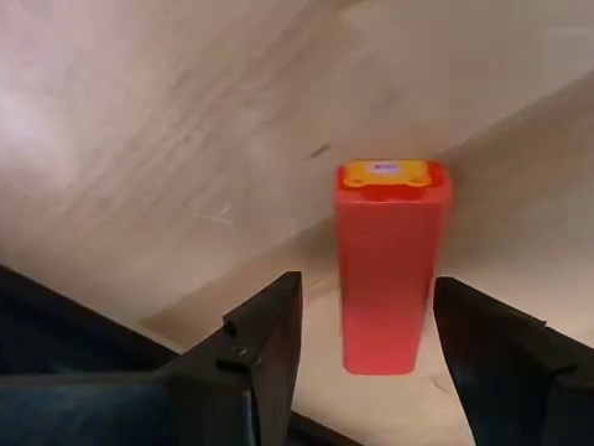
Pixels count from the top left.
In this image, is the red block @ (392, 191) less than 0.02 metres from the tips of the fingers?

No

